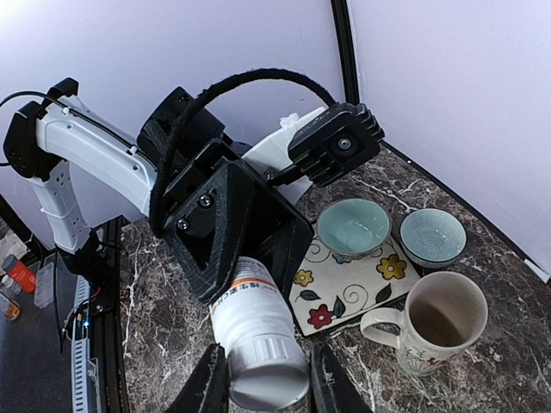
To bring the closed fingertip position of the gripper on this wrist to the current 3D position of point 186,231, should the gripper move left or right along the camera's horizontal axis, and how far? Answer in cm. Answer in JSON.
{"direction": "left", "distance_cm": 4.9}

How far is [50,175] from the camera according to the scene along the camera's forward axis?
0.335 m

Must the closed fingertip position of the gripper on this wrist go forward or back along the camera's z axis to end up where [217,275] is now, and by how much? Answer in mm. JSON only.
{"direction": "forward", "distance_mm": 28}

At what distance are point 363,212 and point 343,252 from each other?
0.330ft

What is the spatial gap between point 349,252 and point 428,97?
377mm

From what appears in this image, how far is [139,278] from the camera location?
567 mm

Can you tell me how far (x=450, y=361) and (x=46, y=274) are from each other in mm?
893

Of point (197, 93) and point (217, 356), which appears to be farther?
point (197, 93)

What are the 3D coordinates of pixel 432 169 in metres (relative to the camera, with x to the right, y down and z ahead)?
(0.377, -0.087, 0.599)

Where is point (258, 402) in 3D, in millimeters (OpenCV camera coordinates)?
(-3, 68, 87)

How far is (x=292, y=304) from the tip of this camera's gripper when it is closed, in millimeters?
356

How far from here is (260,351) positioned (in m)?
0.086

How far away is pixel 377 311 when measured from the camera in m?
0.287

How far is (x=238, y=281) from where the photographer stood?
0.396ft

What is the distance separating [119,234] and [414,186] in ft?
2.339

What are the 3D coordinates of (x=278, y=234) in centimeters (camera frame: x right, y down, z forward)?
(0.7, 1.7, 18.9)

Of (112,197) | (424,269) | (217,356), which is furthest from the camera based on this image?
(112,197)

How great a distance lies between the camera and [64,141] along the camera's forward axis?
0.272m

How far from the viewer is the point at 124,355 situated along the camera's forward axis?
0.435 meters

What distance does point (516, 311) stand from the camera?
0.325m

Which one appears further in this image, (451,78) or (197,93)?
(197,93)

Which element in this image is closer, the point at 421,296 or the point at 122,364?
the point at 421,296

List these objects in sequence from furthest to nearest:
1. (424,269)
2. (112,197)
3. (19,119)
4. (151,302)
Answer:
(112,197) → (151,302) → (424,269) → (19,119)

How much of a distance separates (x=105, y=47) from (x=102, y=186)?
13.94 inches

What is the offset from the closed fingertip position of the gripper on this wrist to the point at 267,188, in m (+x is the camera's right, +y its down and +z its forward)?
(0.000, -0.064, 0.093)

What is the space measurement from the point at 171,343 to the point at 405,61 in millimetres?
712

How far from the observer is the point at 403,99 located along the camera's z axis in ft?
1.966
